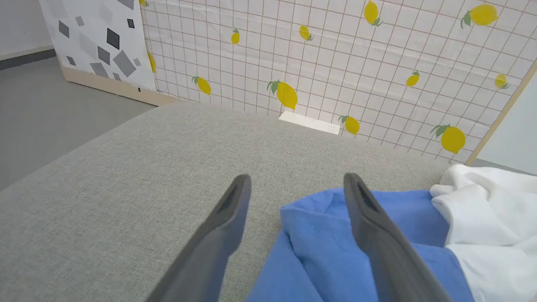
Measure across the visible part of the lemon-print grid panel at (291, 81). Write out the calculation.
Real span ≈ 120.9 cm
Edge pixels: (154, 81), (522, 81)
Span in pixels = 522 − 154 = 368 px
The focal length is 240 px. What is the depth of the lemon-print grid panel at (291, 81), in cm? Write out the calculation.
Distance = focal length × real span / span in pixels = 240 × 120.9 / 368 = 78.8 cm
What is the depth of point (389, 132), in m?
0.795
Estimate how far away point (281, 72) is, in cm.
78.2
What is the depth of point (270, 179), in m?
0.240
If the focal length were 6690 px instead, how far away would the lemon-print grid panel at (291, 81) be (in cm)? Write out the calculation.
Distance = focal length × real span / span in pixels = 6690 × 120.9 / 368 = 2197.9 cm
